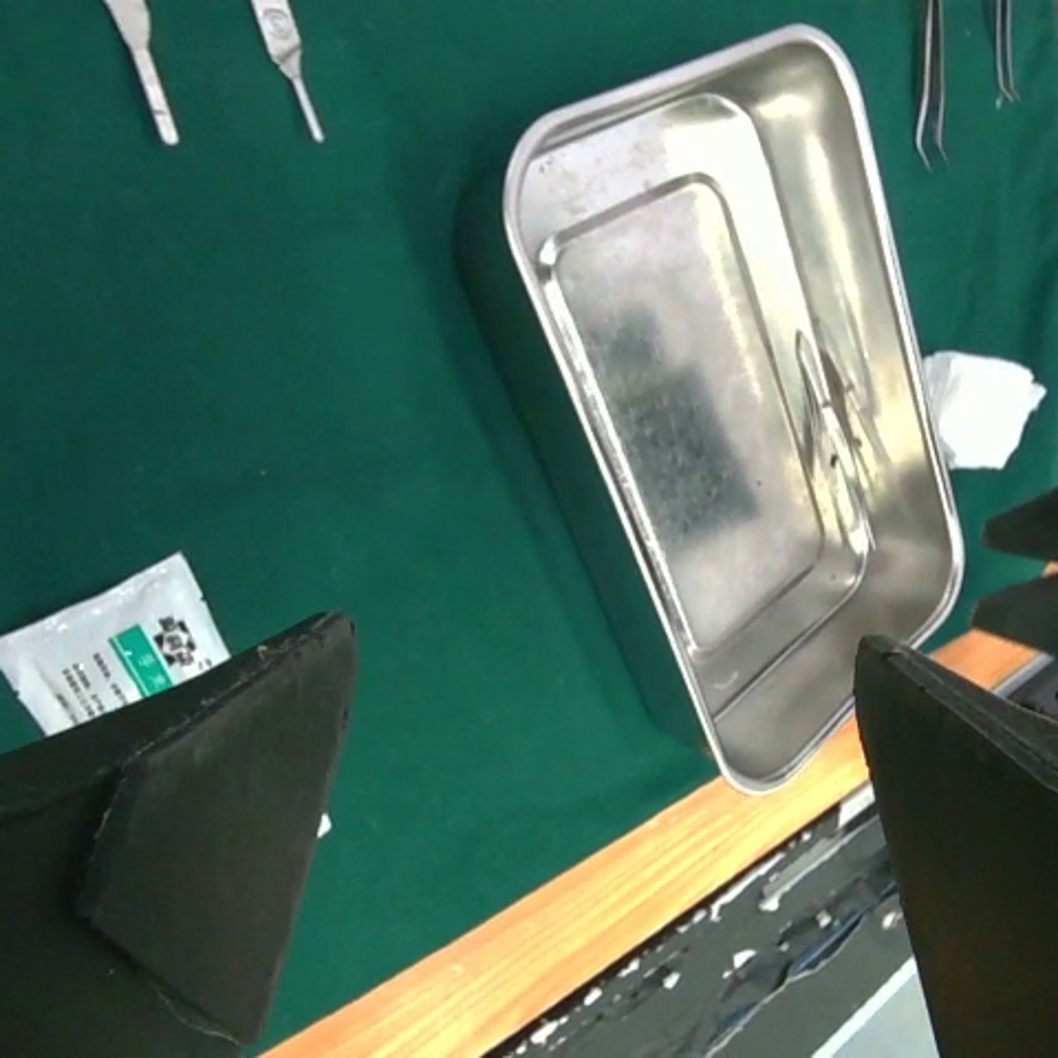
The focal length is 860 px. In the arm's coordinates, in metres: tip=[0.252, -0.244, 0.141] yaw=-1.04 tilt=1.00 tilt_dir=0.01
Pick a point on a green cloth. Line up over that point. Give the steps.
Green cloth: at (206, 351)
Going straight down, the gripper lands at: (337, 575)
Error right in the picture ≈ -0.036 m
Error up in the picture ≈ 0.061 m
Picture right, in the arm's axes = (cos(yaw), sin(yaw)) = (cos(-1.04), sin(-1.04)) = (0.506, -0.862)
Picture up, in the arm's axes = (-sin(yaw), cos(yaw)) = (0.862, 0.506)
Move = error right × picture right + error up × picture up = -0.036 × (0.506, -0.862) + 0.061 × (0.862, 0.506) = (0.034, 0.062) m
New position = tip + move = (0.252, -0.244) + (0.034, 0.062) = (0.286, -0.182) m
Length of the move = √(0.034² + 0.062²) = 0.071 m
Lined up to begin with (within 0.02 m)? 0.071 ≥ 0.02, so no
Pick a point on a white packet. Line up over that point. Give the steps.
White packet: at (128, 644)
Going straight down, the gripper lands at: (337, 575)
Error right in the picture ≈ -0.055 m
Error up in the picture ≈ -0.015 m
Picture right, in the arm's axes = (cos(yaw), sin(yaw)) = (cos(-1.04), sin(-1.04)) = (0.506, -0.862)
Picture up, in the arm's axes = (-sin(yaw), cos(yaw)) = (0.862, 0.506)
Move = error right × picture right + error up × picture up = -0.055 × (0.506, -0.862) + (-0.015) × (0.862, 0.506) = (-0.041, 0.040) m
New position = tip + move = (0.252, -0.244) + (-0.041, 0.040) = (0.211, -0.204) m
Length of the move = √((-0.041)² + 0.040²) = 0.057 m
Lined up to begin with (within 0.02 m)? 0.057 ≥ 0.02, so no
